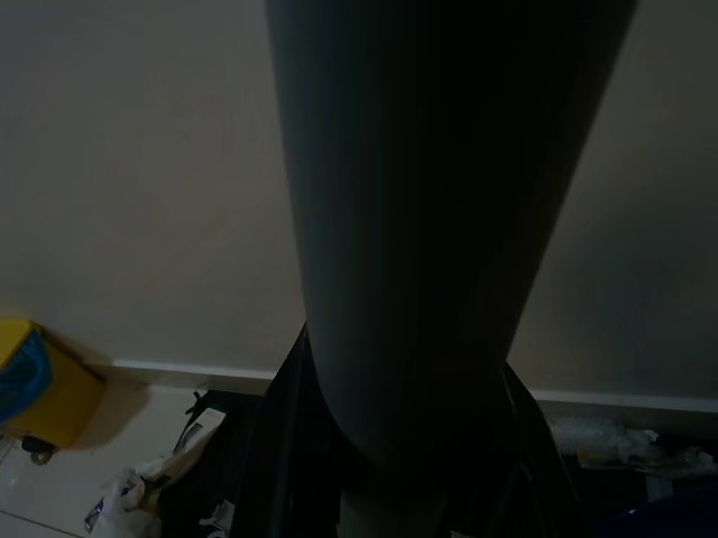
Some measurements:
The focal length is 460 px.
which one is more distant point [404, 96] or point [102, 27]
point [102, 27]
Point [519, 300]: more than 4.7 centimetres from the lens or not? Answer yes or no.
yes
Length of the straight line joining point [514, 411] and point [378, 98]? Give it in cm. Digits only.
5.0
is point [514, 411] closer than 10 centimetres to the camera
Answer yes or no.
yes
